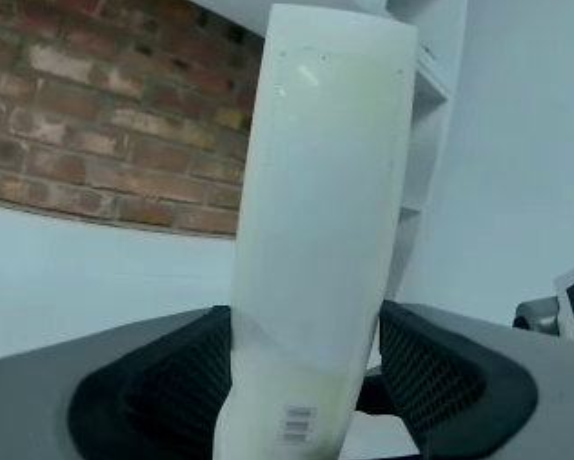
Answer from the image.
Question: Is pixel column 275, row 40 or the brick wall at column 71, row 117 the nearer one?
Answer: Pixel column 275, row 40.

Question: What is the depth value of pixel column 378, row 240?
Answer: About 0.089 metres.

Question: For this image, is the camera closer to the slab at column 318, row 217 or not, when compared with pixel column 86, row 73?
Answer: Yes.

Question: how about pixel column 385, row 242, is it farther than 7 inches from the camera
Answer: No.

